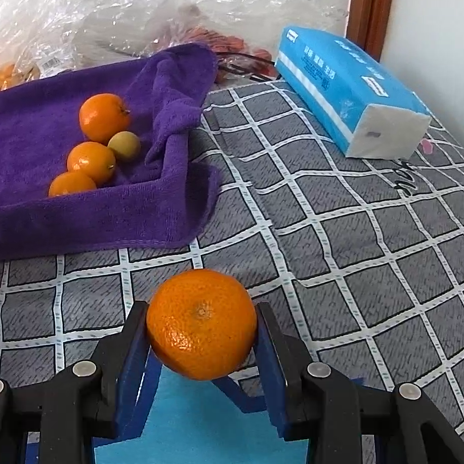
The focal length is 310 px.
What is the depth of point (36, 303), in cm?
16.0
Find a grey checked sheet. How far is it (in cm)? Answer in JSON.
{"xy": [372, 251], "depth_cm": 17.1}
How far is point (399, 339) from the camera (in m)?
0.134
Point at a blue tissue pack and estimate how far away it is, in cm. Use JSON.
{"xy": [347, 99], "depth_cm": 20.2}
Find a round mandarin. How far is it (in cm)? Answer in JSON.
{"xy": [201, 324], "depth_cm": 9.6}
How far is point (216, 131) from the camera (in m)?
0.253
